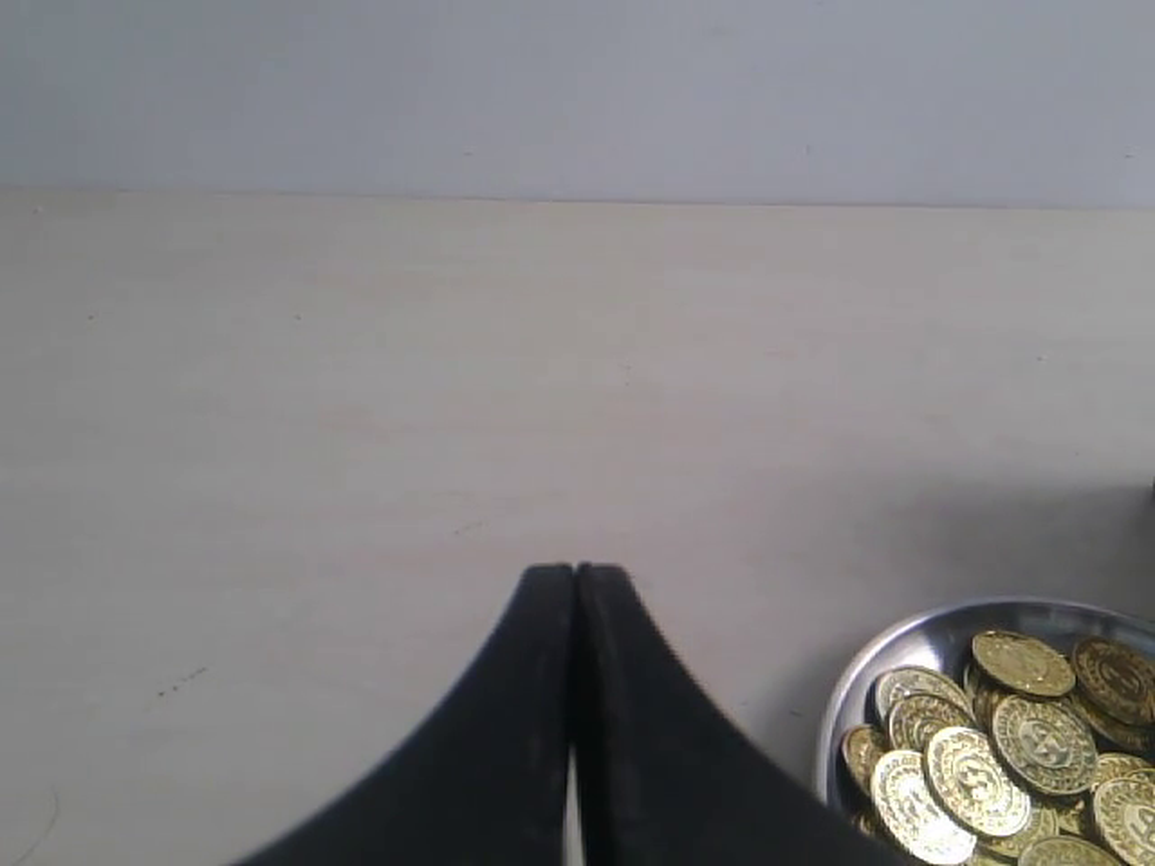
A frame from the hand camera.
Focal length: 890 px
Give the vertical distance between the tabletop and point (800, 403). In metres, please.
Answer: 0.00 m
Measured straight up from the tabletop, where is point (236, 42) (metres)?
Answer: 0.11 m
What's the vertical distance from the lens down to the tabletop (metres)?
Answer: 0.27 m
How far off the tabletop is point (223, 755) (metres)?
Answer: 0.00 m
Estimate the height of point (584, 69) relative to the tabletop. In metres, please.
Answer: 0.09 m
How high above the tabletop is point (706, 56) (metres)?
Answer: 0.11 m
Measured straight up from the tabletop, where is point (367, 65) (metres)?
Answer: 0.09 m
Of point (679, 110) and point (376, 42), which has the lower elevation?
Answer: Point (679, 110)
